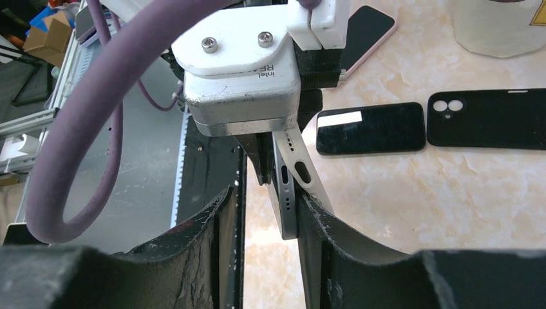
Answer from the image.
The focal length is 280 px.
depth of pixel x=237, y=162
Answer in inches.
~18.5in.
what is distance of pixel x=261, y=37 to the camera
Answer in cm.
~9.8cm.
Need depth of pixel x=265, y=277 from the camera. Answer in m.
~0.394m.
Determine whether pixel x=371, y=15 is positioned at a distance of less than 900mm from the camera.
Yes.
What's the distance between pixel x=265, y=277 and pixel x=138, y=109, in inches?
~17.7in.
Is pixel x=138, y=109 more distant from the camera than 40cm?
Yes.
